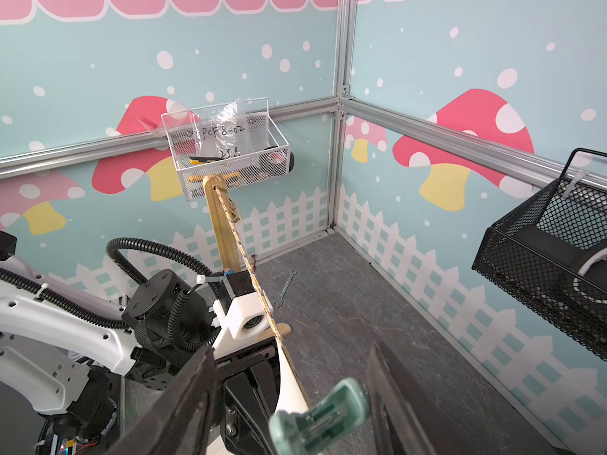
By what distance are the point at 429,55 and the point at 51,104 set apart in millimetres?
742

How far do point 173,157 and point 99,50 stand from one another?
0.22m

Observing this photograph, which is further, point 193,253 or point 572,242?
point 193,253

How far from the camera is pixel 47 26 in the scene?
0.40 meters

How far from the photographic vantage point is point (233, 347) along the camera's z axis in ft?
0.79

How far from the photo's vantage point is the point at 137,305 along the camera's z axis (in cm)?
27.5

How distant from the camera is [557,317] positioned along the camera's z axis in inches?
12.47

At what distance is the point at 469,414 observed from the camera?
1.760 feet

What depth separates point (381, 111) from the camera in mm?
641

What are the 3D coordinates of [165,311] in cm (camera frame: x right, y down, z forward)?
(-15.1, 8.5, 27.1)

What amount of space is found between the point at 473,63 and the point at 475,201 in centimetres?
23.7

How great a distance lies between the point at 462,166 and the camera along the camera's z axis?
0.54m

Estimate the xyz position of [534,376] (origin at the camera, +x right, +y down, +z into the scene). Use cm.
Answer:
(45.3, 27.4, 54.0)

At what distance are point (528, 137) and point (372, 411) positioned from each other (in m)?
0.53

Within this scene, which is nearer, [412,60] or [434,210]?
[412,60]

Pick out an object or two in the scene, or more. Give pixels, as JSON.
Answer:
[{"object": "mint clothespin", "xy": [319, 419]}]

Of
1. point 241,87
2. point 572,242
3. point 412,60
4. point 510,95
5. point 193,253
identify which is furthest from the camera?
point 193,253

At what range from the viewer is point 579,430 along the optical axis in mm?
501
